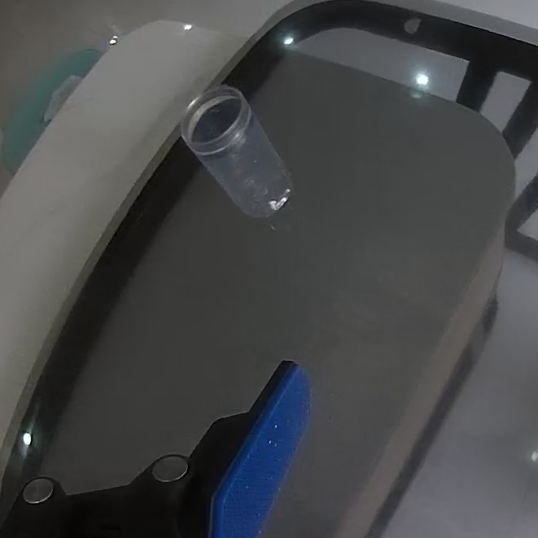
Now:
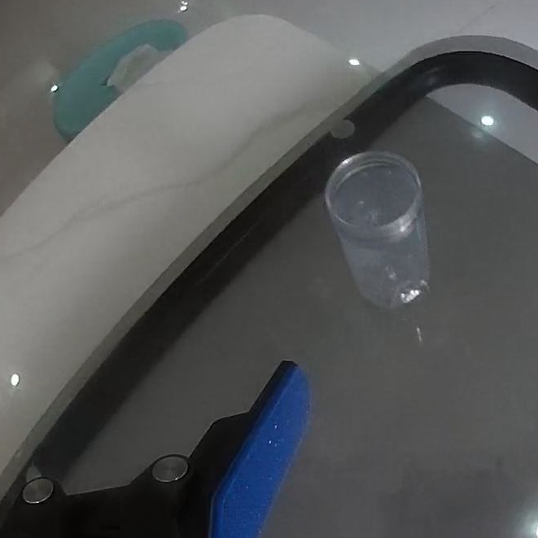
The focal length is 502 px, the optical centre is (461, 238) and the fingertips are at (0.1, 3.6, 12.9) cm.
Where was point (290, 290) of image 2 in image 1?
[201, 232]
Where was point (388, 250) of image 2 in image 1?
[237, 160]
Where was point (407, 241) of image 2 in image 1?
[248, 148]
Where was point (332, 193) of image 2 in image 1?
[190, 132]
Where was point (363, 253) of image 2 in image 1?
[224, 172]
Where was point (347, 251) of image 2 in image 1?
[216, 177]
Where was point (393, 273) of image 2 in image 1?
[251, 182]
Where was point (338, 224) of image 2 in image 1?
[195, 152]
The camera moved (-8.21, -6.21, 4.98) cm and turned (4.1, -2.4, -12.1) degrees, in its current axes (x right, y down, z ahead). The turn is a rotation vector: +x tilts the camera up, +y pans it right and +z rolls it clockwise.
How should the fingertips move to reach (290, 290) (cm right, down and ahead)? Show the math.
Same point in image 1: (201, 232)
Lens distortion: too large to triangulate
Estimated depth ~ 36.1 cm
Right of the camera ~ -12.8 cm
Down from the camera ~ 3.9 cm
From the fingertips = (right, down, depth) - fingertips = (-12.8, 3.9, 36.1) - (0.1, 3.6, 12.9) = (-12.9, 0.3, 23.2) cm
Would the fingertips close on that exact spot? no
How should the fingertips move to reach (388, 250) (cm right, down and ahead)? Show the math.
Same point in image 1: (237, 160)
Lens distortion: too large to triangulate
Estimated depth ~ 25.6 cm
Right of the camera = (x - centre x) * depth / focal length = (388 - 461) * 25.6 / 502 = -3.7 cm
Down from the camera = (y - centre y) * depth / focal length = (250 - 238) * 25.6 / 502 = 0.6 cm
From the fingertips = (right, down, depth) - fingertips = (-3.7, 0.6, 25.6) - (0.1, 3.6, 12.9) = (-3.8, -3.0, 12.7) cm
Would the fingertips close on that exact spot? no
